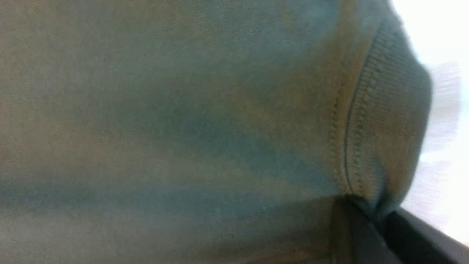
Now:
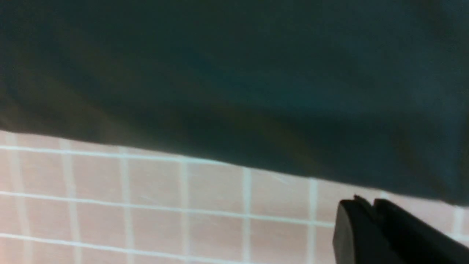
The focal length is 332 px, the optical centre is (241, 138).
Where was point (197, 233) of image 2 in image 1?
out of view
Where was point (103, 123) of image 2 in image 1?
out of view
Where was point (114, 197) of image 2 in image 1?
out of view
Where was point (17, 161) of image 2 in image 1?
out of view
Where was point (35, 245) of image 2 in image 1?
out of view
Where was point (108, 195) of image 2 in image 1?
out of view
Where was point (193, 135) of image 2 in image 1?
out of view
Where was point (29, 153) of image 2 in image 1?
out of view
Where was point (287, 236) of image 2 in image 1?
out of view
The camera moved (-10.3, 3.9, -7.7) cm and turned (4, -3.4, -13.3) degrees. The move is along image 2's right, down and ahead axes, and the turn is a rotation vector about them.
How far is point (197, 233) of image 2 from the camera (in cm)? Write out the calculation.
In image 1: out of view, so can't triangulate
Depth by eye ≈ 25.3 cm
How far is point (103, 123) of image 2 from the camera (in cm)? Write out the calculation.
In image 1: out of view, so can't triangulate
Depth by eye ≈ 24.5 cm
